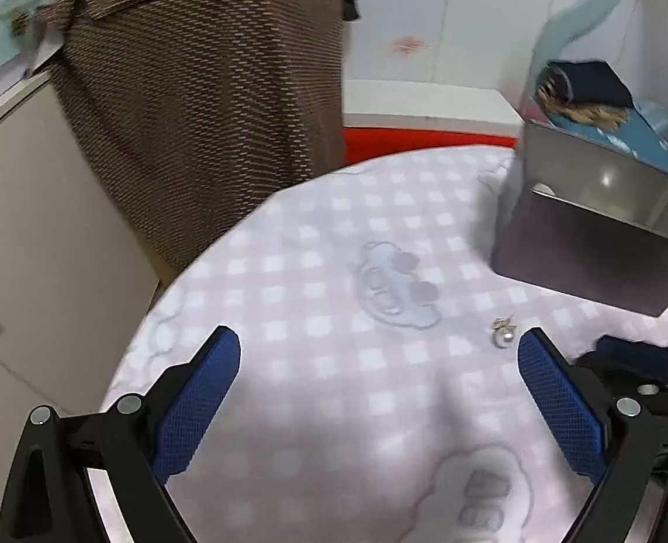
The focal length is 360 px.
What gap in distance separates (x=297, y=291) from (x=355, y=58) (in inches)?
46.98

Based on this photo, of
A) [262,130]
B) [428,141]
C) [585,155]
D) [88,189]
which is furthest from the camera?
[428,141]

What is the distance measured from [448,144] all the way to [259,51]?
0.728 m

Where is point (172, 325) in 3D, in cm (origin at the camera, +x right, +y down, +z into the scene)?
(-9.6, 3.3, 19.6)

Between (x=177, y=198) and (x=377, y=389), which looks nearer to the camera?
(x=377, y=389)

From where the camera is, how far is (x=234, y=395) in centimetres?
17.1

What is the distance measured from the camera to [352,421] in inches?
6.37

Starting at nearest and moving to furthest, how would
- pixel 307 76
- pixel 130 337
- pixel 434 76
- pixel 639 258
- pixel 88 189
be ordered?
pixel 639 258 < pixel 307 76 < pixel 88 189 < pixel 130 337 < pixel 434 76

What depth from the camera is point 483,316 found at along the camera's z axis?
195mm

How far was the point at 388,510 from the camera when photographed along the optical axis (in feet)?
0.436

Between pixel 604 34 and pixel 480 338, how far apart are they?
1.488 metres

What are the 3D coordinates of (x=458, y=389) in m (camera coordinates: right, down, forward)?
(0.061, 0.062, 0.168)

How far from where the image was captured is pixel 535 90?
1064 mm

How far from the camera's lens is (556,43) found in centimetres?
93.3

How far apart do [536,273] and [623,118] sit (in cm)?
126.9

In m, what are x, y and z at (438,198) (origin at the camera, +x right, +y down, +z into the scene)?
(0.078, -0.055, 0.259)

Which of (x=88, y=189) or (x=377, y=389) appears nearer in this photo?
(x=377, y=389)

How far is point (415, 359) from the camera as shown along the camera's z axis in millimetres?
181

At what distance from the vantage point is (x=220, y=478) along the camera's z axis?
0.143 m

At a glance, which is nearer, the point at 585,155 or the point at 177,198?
the point at 585,155

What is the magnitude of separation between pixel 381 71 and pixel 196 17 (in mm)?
911

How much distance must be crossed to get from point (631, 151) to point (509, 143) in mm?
448

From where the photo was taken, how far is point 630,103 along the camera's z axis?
0.827m
